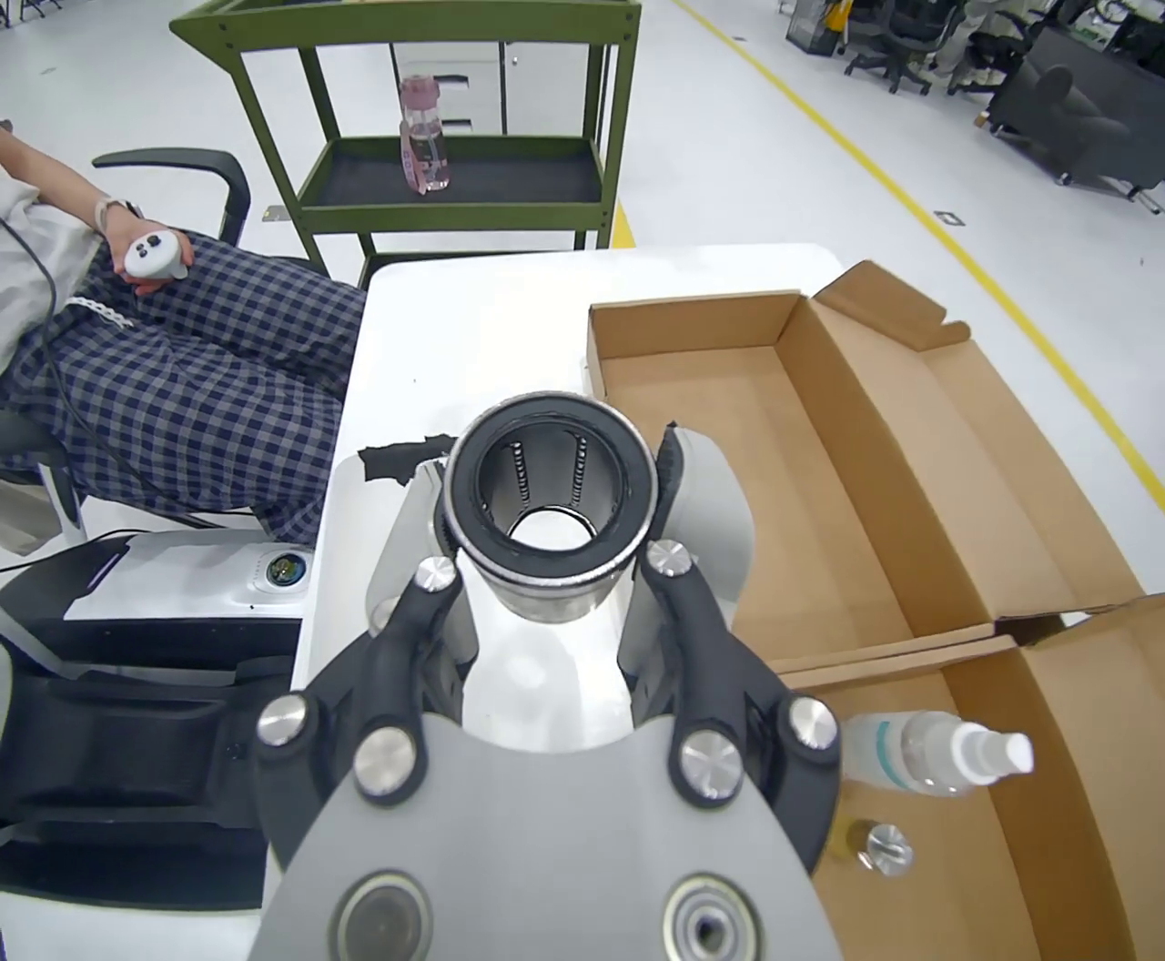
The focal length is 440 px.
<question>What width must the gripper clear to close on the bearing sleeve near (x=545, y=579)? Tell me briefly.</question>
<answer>The estimated width of the bearing sleeve near (x=545, y=579) is 5.2 centimetres.</answer>
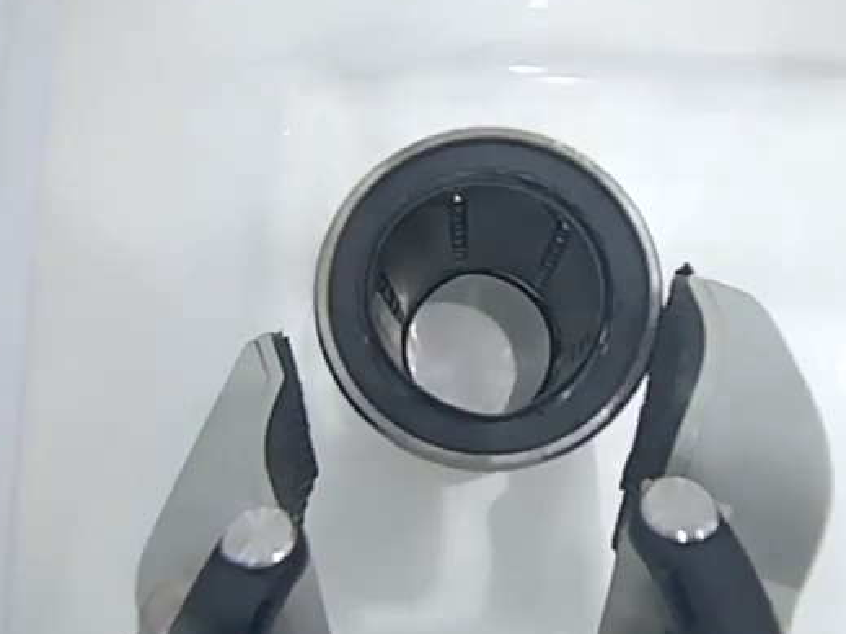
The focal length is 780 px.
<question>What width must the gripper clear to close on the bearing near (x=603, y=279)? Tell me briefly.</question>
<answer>The estimated width of the bearing near (x=603, y=279) is 4.9 centimetres.</answer>
